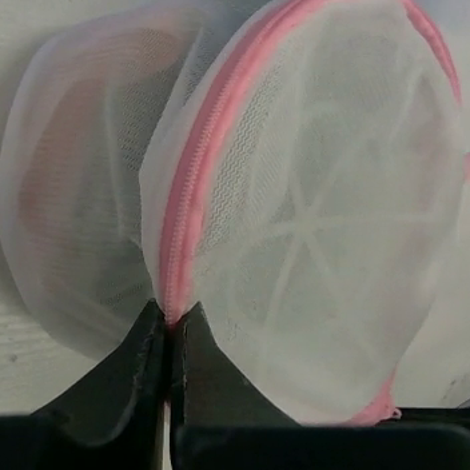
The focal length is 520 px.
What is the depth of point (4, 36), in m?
0.220
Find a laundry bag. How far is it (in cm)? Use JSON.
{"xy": [299, 212], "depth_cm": 18.1}
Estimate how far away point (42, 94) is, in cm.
21.1
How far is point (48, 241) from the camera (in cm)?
19.6
